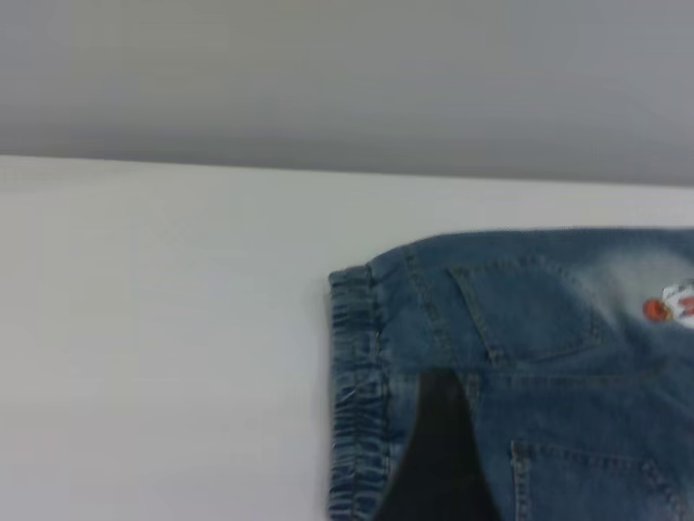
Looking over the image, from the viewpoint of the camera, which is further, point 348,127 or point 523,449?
point 348,127

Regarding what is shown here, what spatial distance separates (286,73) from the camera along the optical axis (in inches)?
28.36

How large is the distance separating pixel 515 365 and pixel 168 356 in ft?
0.966

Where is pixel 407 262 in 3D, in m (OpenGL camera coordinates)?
(0.052, 0.007, -0.645)

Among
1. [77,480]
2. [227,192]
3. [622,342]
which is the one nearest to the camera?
[77,480]

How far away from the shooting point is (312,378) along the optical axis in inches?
22.22

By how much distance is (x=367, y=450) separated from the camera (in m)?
0.510

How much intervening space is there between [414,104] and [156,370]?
1.392 ft

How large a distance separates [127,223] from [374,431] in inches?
13.14

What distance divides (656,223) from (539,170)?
0.568 feet

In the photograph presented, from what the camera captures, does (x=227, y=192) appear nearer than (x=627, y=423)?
No

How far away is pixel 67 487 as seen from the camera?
479 mm

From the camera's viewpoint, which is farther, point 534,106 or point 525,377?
point 534,106

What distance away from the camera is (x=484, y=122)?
81.2 cm

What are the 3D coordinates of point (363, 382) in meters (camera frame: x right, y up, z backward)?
(0.008, -0.094, -0.546)

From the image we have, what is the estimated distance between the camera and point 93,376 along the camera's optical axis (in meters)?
0.545

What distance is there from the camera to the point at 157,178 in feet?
2.372

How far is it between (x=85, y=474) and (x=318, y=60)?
1.524ft

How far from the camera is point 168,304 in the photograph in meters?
0.603

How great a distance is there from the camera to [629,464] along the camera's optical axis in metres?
0.504

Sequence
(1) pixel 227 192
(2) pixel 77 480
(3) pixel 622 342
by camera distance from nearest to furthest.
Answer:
(2) pixel 77 480 → (3) pixel 622 342 → (1) pixel 227 192

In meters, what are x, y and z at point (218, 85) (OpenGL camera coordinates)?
(-0.147, 0.199, -0.721)

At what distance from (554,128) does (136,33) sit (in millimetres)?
500
